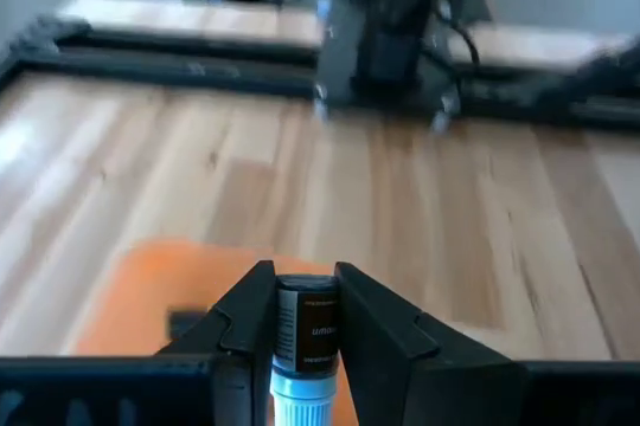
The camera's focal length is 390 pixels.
- wrist-cam end effector alignment to the white cap @ [304, 395]: 3 millimetres left, 15 millimetres down.
